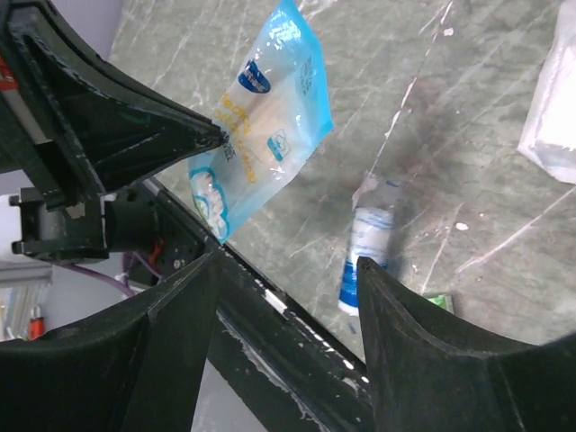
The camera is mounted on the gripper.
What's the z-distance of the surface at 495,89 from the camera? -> It's about 10.2 inches away.
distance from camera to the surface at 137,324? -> It's 3.2 inches away.
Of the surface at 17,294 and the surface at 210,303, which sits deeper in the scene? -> The surface at 17,294 sits farther back.
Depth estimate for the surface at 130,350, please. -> About 2.9 inches from the camera.
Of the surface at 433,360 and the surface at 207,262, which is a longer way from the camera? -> The surface at 207,262 is farther.
